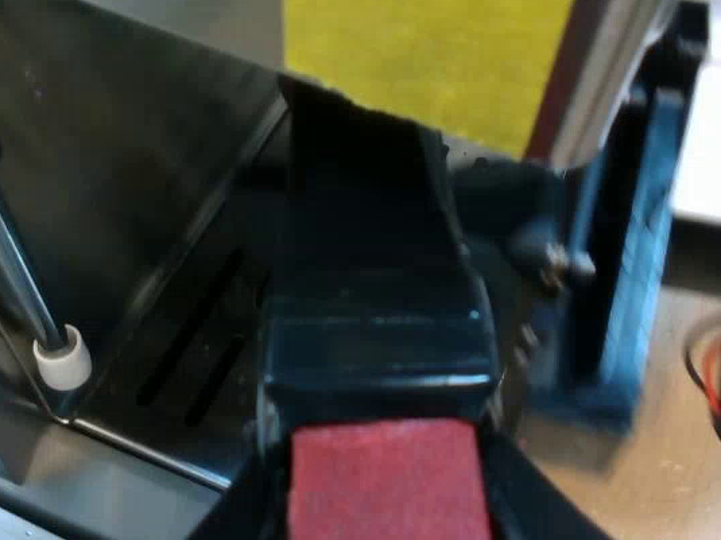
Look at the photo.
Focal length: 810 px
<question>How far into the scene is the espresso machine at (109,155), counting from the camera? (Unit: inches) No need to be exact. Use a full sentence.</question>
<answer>The espresso machine at (109,155) appears at a camera distance of 9 inches.</answer>
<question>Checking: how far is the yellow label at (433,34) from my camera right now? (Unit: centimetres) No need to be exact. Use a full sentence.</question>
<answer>The distance from the camera to the yellow label at (433,34) is 7 centimetres.</answer>
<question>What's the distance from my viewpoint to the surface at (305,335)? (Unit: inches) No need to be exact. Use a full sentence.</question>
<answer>The surface at (305,335) lies at roughly 3 inches from the camera.</answer>
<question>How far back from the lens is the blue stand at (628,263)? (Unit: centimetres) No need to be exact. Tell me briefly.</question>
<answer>The depth of the blue stand at (628,263) is 18 centimetres.</answer>
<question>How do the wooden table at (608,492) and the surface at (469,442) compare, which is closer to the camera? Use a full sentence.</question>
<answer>Checking the wooden table at (608,492) against the surface at (469,442), the one with less depth is the surface at (469,442).</answer>
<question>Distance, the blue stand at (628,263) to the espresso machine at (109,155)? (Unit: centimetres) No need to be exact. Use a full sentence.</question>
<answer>A straight line from the blue stand at (628,263) to the espresso machine at (109,155) would be 13 centimetres long.</answer>
